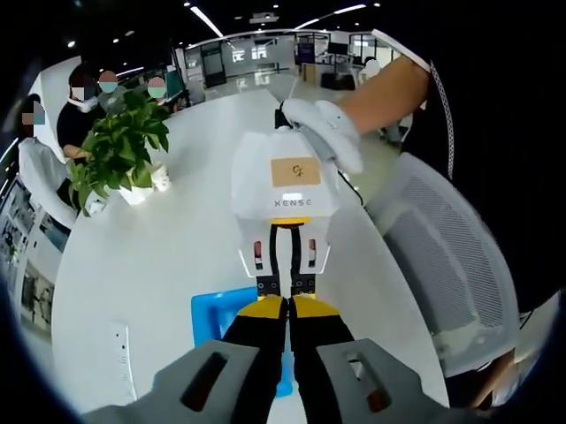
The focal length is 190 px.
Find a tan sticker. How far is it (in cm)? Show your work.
Location: (289, 171)
Endpoints: (271, 173), (318, 170)
Size in the image = √((318 − 271)² + (173 − 170)²) = 47 px
Actual size ≈ 2.5 cm
Depth = focal length × actual size / size in the image = 190 × 2.5 / 47 = 10.1 cm
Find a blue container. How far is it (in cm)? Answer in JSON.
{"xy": [215, 311], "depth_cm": 26.7}
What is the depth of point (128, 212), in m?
0.445
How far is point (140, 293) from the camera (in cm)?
27.9
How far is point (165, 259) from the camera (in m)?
0.338
